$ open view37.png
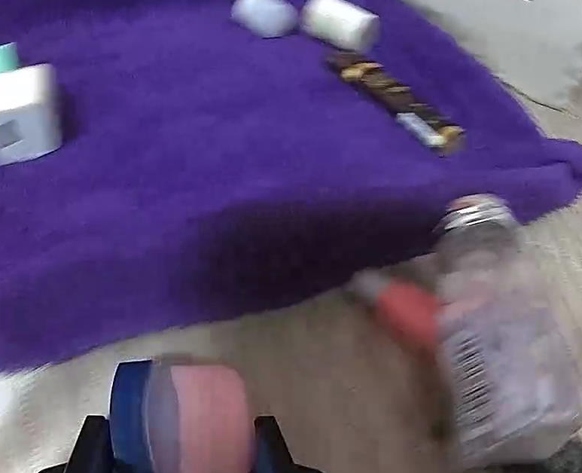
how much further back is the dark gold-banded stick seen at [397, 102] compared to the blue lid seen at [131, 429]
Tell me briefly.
Depth difference is 12.7 cm.

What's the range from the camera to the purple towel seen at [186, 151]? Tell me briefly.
Roughly 17.9 cm from the viewpoint.

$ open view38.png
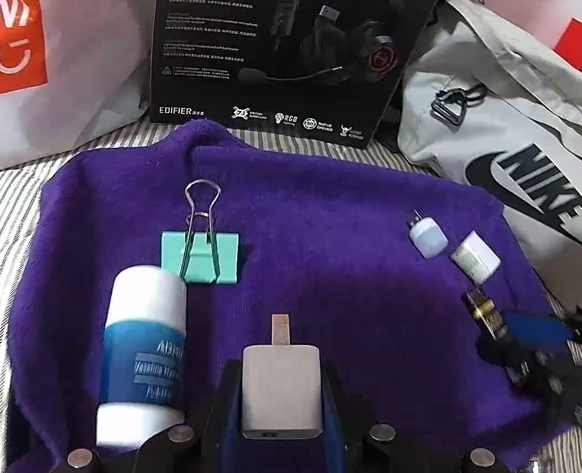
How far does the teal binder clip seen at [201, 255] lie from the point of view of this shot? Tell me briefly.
Roughly 17.2 cm from the viewpoint.

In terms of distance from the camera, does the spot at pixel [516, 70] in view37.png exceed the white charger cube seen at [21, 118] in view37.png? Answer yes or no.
yes

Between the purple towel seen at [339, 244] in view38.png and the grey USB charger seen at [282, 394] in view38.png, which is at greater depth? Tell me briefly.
The purple towel is further away.

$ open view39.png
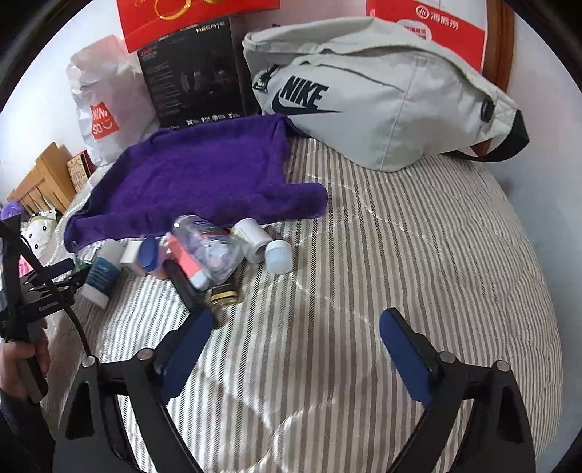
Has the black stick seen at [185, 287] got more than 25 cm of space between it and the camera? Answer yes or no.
no

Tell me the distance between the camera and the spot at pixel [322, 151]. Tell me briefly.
Somewhere near 30.4 cm.

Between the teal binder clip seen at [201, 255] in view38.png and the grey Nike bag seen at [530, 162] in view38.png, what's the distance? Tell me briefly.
That's roughly 27.9 cm.

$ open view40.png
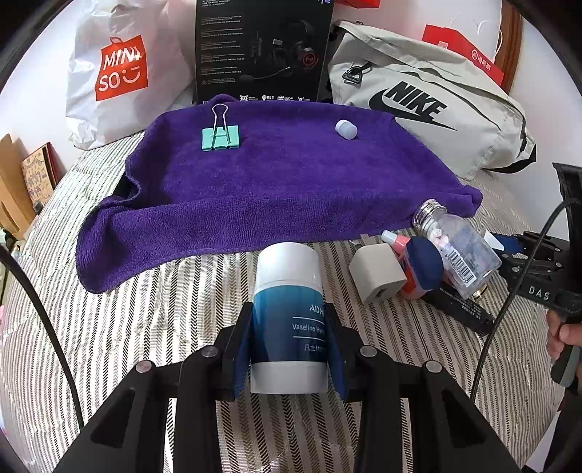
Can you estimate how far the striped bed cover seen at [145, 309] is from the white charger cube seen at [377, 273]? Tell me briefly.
Around 14.4 cm.

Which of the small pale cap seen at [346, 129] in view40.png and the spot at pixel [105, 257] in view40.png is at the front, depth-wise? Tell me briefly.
Pretty sure it's the spot at pixel [105, 257] in view40.png.

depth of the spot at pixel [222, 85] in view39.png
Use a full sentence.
The spot at pixel [222, 85] in view39.png sits about 32.6 cm away.

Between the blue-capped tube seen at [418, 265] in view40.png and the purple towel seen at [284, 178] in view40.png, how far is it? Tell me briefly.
The distance is about 13.5 cm.

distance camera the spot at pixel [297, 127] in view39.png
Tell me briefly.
It's about 31.1 cm away.

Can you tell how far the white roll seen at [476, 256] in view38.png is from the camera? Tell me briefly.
That's 22.1 cm.

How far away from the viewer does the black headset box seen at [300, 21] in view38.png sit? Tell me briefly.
It's roughly 22.0 cm from the lens.

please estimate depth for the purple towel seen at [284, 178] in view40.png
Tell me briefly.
19.5 cm, roughly.

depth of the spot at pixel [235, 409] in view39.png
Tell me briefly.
Somewhere near 12.8 cm.

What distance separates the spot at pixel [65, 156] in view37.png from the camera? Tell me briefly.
Roughly 16.5 cm.

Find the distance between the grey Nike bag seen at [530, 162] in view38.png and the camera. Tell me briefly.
Close to 23.8 cm.

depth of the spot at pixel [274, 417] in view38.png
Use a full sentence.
The spot at pixel [274, 417] in view38.png sits about 9.0 cm away.

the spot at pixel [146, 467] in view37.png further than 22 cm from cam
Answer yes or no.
no

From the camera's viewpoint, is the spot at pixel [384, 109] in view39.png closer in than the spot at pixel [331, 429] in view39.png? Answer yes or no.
no

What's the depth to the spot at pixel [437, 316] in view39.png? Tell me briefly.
Looks like 15.9 cm.

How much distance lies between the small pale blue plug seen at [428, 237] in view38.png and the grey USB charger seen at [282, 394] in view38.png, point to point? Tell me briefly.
Somewhere around 17.3 cm.

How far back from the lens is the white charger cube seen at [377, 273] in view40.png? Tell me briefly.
I'd say 12.2 cm.

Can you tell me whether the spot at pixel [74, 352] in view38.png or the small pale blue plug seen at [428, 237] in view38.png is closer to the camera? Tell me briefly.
The spot at pixel [74, 352] in view38.png.

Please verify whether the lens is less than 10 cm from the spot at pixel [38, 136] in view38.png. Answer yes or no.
no

